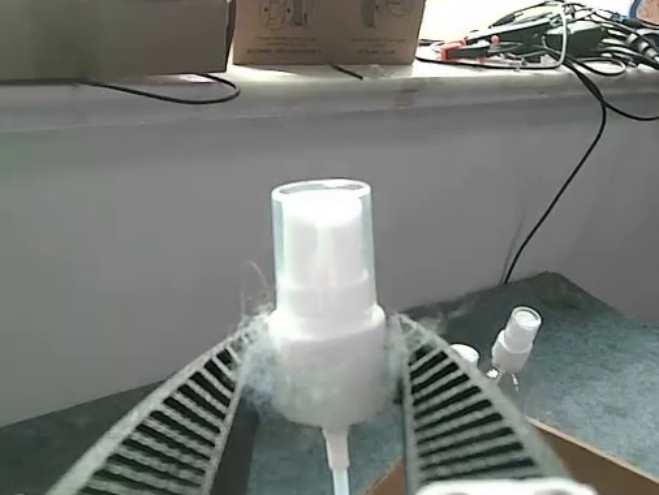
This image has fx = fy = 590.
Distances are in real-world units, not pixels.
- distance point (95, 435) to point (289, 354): 41.3 centimeters
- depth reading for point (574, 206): 75.1 centimeters
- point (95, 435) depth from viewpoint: 45.7 centimeters
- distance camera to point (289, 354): 10.7 centimeters
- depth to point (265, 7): 46.3 centimeters
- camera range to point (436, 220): 63.2 centimeters
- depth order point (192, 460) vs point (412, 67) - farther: point (412, 67)
